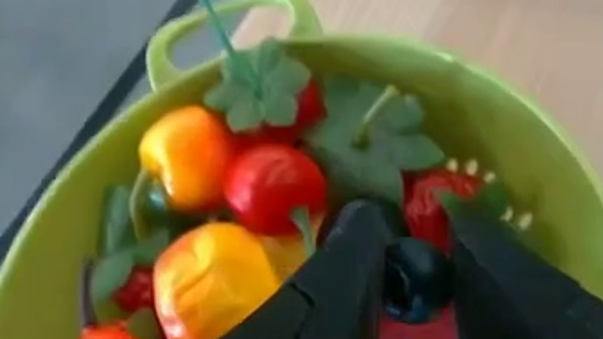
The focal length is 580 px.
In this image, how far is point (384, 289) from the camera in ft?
0.314

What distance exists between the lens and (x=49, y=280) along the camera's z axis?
6.39 inches

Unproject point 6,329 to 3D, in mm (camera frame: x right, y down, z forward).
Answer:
(-73, 39, 155)

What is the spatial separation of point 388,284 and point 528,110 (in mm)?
63

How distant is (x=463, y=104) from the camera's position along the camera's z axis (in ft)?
0.480

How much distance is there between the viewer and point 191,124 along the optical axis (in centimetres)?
15.4

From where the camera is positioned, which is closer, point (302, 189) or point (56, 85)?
point (302, 189)

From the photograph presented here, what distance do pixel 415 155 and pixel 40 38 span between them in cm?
198.9

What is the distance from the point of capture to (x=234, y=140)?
15.4cm

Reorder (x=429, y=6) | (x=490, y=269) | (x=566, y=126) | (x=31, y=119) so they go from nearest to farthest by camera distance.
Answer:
(x=490, y=269)
(x=566, y=126)
(x=429, y=6)
(x=31, y=119)

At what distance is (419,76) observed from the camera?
15.0 centimetres

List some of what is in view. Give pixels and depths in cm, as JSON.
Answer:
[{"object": "small dark berry", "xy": [415, 277], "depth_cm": 9.3}]

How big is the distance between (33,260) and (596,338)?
0.143m

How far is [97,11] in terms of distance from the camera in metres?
1.881

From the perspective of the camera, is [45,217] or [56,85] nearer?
[45,217]

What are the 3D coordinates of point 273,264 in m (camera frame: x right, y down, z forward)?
(-0.006, 0.022, 0.138)

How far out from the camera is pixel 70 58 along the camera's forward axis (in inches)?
70.80

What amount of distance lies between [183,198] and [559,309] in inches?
4.08
